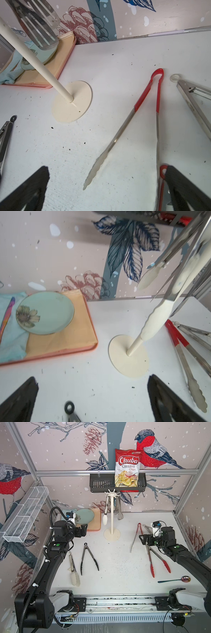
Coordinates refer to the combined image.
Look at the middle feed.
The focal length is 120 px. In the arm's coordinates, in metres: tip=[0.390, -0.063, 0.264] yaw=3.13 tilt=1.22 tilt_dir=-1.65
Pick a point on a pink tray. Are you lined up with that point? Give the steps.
Pink tray: at (86, 349)
Where the gripper would land if it went straight down: (70, 413)
Error right in the image ≈ 0.034 m
Error up in the image ≈ 0.153 m
Image right, in the arm's axes = (cos(yaw), sin(yaw)) = (cos(3.13), sin(3.13)) = (-1.000, 0.012)
Image up, in the arm's axes = (-sin(yaw), cos(yaw)) = (-0.012, -1.000)
Move = error right × image right + error up × image up = 0.034 × (-1.000, 0.012) + 0.153 × (-0.012, -1.000) = (-0.036, -0.153) m
Target = tip + move = (0.390, -0.063) + (-0.036, -0.153) = (0.354, -0.216) m
Distance to move = √((-0.036)² + (-0.153)²) = 0.157 m
Lined up (within 0.02 m)? 0.157 ≥ 0.02, so no
